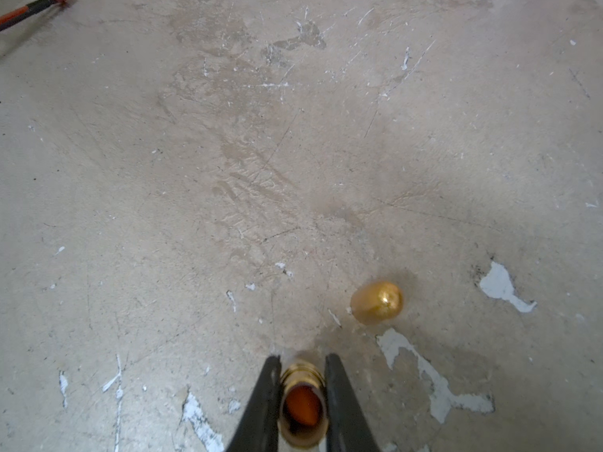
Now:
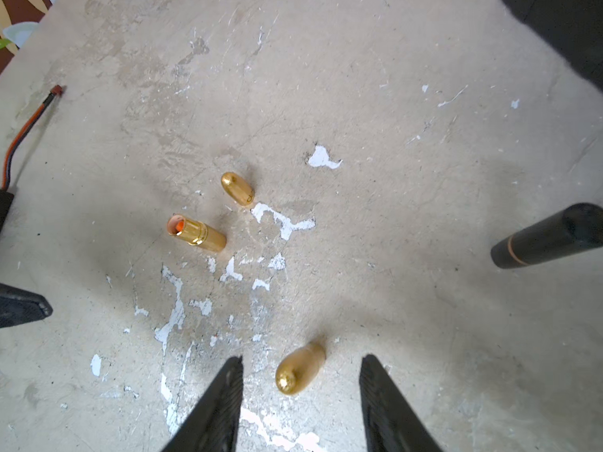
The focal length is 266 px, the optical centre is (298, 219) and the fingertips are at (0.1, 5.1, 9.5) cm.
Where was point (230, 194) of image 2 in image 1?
[370, 309]
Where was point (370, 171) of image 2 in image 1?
[584, 340]
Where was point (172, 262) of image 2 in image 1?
[210, 392]
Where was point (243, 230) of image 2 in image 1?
[360, 374]
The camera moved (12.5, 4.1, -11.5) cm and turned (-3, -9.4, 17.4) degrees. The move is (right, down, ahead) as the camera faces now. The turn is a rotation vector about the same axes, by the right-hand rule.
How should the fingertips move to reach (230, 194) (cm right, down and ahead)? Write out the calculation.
Match in image 1: (370, 309)
Lens distortion: small
Corrected for the turn = (370, 309) rotated by (3, 9.4, -17.4) degrees = (441, 266)
Shift in x = 441 - 230 = 211 px
Pixels from centre = 441 - 298 = 143 px
Depth = (focal length * move right - pixels from centre * move ahead) / shift = (266 * 12.5 - 143 * (-11.5)) / 211 = (3325 - (-1644.5)) / 211 = 4969.5 / 211 = 23.6 cm
Right of the camera = (x - centre x) * depth / focal length = (230 - 298) * 23.6 / 266 = -6.0 cm
Down from the camera = (y - centre y) * depth / focal length = (194 - 219) * 23.6 / 266 = -2.2 cm
Offset = (right, down, depth) - fingertips = (-6.0, -2.2, 23.6) - (0.1, 5.1, 9.5) = (-6.1, -7.3, 14.1) cm
Would closing now pinch that exact spot? no
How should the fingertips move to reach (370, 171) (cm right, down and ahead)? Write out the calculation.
Match in image 1: (584, 340)
Lens distortion: small
Corrected for the turn = (584, 340) rotated by (3, 9.4, -17.4) degrees = (722, 233)
Shift in x = 722 - 370 = 352 px
Pixels from centre = 722 - 298 = 424 px
Depth = (focal length * move right - pixels from centre * move ahead) / shift = (266 * 12.5 - 424 * (-11.5)) / 352 = (3325 - (-4876)) / 352 = 8201 / 352 = 23.3 cm
Right of the camera ~ 6.3 cm
Down from the camera ~ -3.9 cm
Offset = (right, down, depth) - fingertips = (6.3, -3.9, 23.3) - (0.1, 5.1, 9.5) = (6.2, -9.0, 13.8) cm
Would closing now pinch that exact spot? no
